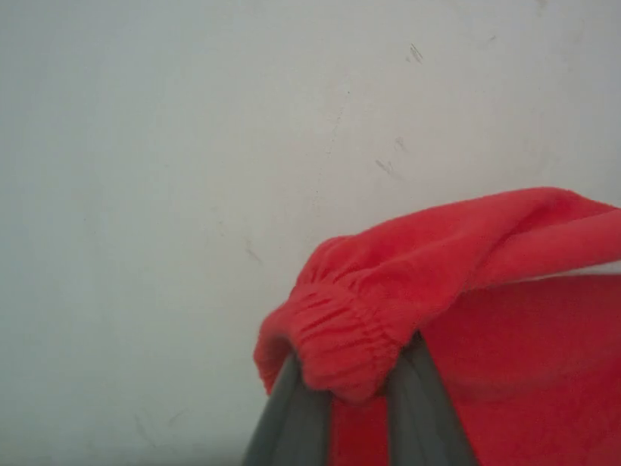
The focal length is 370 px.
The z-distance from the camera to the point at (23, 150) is thirty centimetres.
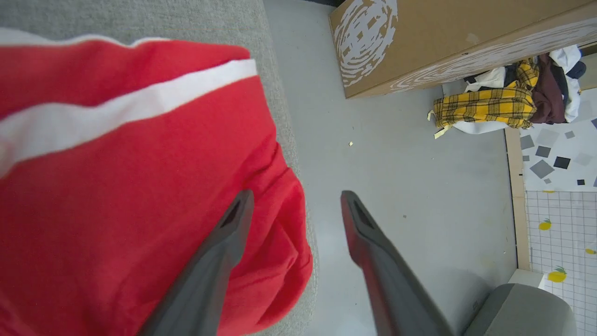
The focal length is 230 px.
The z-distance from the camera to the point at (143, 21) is thirteen centimetres.
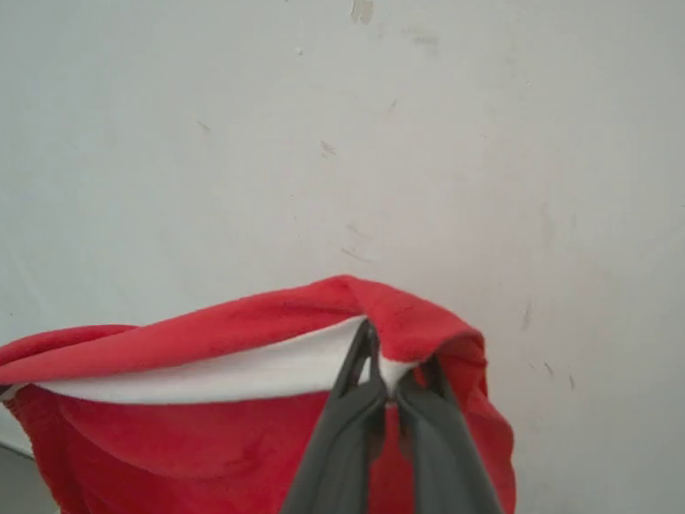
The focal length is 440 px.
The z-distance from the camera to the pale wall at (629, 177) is twenty-five centimetres.
